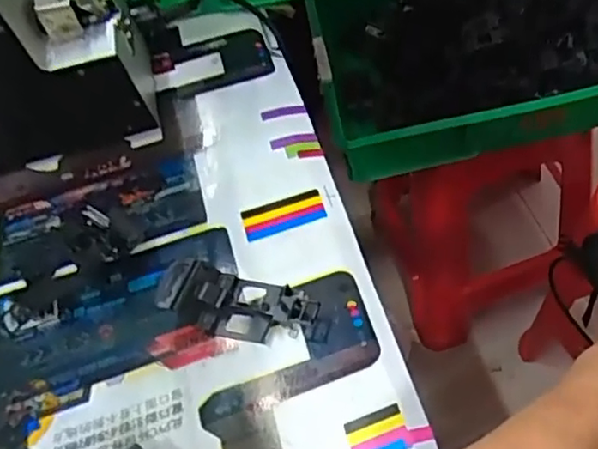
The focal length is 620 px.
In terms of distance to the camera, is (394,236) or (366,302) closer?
(366,302)

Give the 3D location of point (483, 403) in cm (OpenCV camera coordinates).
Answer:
(33.6, 32.5, 106.7)

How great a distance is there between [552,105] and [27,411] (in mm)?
646

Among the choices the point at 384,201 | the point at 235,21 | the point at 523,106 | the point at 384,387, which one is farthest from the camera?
the point at 384,201

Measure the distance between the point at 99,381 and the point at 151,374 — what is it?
3.5 cm

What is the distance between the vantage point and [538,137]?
82.7 centimetres

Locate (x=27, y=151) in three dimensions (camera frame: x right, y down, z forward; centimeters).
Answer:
(-21.0, -5.7, 58.4)

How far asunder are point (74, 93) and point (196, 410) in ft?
0.91

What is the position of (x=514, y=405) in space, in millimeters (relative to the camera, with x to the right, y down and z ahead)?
(394, 332, 1062)

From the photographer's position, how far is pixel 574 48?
2.766ft

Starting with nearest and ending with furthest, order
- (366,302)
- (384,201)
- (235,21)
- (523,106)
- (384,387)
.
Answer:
(384,387) < (366,302) < (235,21) < (523,106) < (384,201)

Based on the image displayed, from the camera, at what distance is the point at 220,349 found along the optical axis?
1.448 feet

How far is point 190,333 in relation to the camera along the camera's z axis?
45.1 centimetres

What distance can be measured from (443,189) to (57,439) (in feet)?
2.24

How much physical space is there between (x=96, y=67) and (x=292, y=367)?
281 mm

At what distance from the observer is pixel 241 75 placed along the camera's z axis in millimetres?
622

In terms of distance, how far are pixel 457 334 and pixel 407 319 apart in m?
0.11

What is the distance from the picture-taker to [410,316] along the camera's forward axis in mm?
1230

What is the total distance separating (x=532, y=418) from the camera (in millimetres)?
278

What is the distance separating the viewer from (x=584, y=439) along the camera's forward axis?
26.1 cm

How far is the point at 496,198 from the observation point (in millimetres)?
1290

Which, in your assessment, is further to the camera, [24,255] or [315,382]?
[24,255]

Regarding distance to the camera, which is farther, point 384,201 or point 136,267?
point 384,201
